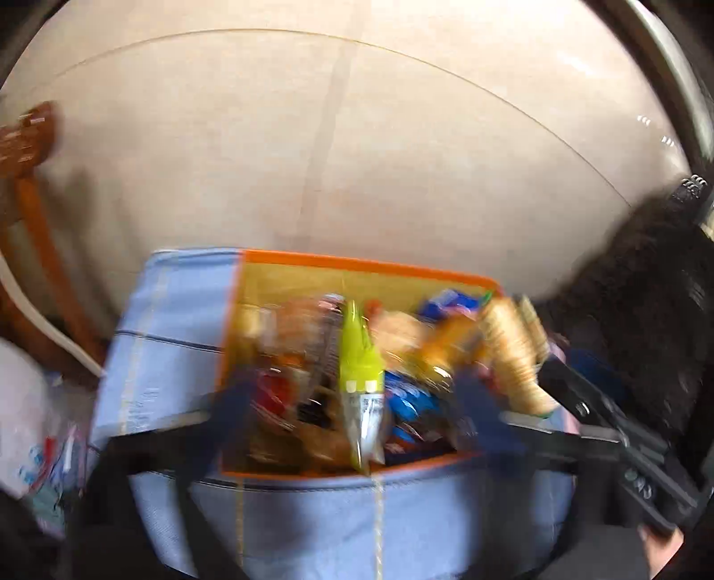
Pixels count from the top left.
(1) Camera-to-orange snack box at pixel <357, 263> range?
Solution: 0.314 meters
(2) How far does the blue cloth at pixel <313, 527> lie from the point of view of this shot?
Solution: 0.222 meters
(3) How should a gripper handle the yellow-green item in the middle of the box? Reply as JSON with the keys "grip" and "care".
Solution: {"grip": "close gently on its sides", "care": "lift slowly so the items around it are not dragged along"}
(4) Depth to the point at pixel <357, 156>, please.
Solution: 0.276 meters
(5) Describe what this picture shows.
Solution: A blurry view from a gripper shows an orange-edged box full of colourful packets on a blue cloth, with part of a wooden chair to the left.
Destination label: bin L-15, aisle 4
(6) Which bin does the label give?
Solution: The label gives bin L-15.
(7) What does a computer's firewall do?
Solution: Filters network traffic
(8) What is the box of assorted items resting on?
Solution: A blue cloth
